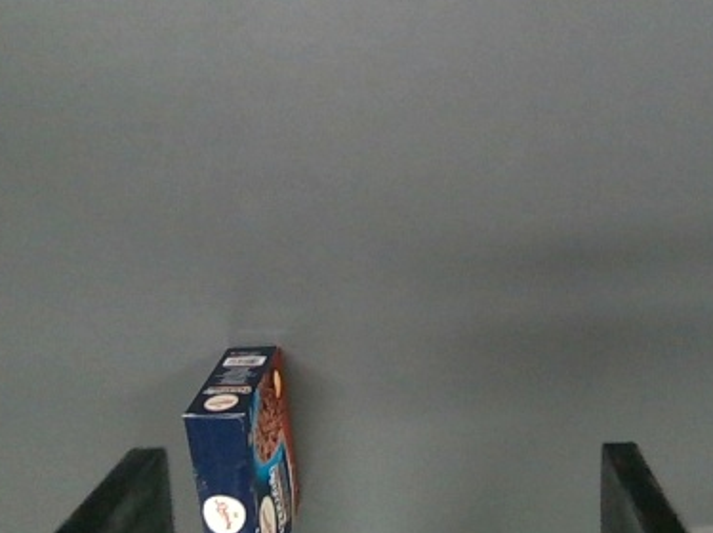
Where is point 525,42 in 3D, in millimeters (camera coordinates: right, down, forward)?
(121, -160, 510)

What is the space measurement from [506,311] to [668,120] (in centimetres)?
19.1

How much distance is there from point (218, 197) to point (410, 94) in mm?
167

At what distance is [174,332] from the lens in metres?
0.62

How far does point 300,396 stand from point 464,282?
168mm

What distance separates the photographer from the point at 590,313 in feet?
1.88

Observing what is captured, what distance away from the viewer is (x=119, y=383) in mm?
636

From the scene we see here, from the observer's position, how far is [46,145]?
22.65 inches

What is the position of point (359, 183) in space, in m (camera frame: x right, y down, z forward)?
(0.003, -0.063, 0.560)

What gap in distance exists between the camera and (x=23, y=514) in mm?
685

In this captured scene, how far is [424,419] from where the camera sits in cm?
62.2

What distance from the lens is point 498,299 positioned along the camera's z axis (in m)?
0.58

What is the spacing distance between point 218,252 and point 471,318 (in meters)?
0.20

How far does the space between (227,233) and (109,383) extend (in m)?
0.17

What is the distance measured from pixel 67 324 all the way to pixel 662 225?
47.6 centimetres

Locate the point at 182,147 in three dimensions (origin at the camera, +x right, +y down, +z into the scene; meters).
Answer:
(-0.129, -0.090, 0.565)

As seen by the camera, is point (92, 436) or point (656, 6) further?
point (92, 436)

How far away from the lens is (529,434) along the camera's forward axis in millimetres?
615

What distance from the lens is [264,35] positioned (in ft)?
1.74
